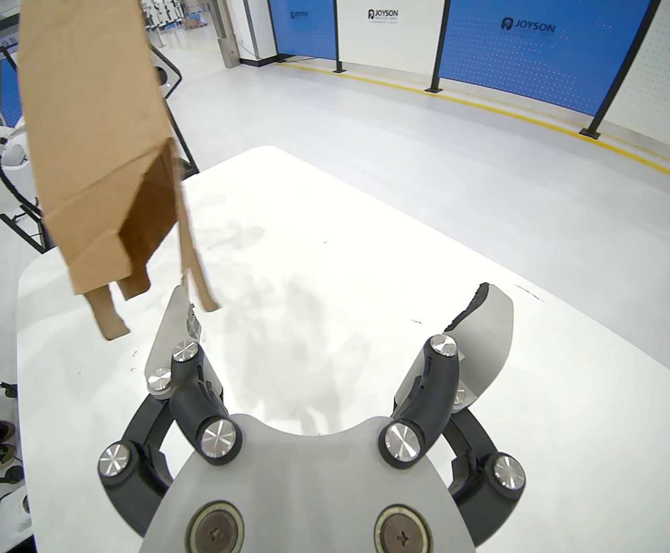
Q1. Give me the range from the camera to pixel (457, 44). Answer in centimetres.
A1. 197.1 cm.

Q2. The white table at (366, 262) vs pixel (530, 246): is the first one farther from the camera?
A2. No.

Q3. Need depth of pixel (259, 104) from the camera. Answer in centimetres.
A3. 248.3 cm.

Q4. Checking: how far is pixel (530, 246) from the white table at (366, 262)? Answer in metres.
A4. 1.170 m.

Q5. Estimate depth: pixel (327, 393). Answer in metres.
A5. 0.262 m.

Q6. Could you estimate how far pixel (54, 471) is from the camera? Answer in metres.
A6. 0.244 m.

